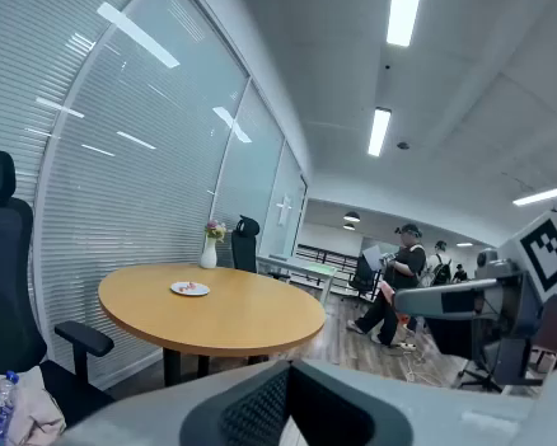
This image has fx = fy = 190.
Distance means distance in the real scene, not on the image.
How far do you reckon the spot at (x=247, y=220) is from the spot at (x=403, y=112)? Round it. Write numbers in words.
=> two hundred seventy-nine centimetres
how far away is the spot at (x=333, y=334) from the camera in this shot
Round it. Write numbers in words.
=> two hundred twenty centimetres
which of the spot at (x=226, y=272) and the spot at (x=279, y=254) does the camera see from farther away
=> the spot at (x=279, y=254)
Can you tell me whether the spot at (x=309, y=388) or the spot at (x=126, y=116) is closer to the camera?
=> the spot at (x=309, y=388)
Estimate depth: the spot at (x=247, y=220). Round it. Write numbers in words.
=> one hundred sixty-nine centimetres
In this picture, how far from the camera is the spot at (x=403, y=112)? Round it. Write numbers in words.
=> two hundred forty-five centimetres
How far is the spot at (x=126, y=116) from the spot at (x=309, y=388)? Round it. Write numbers in words.
=> one hundred seventeen centimetres
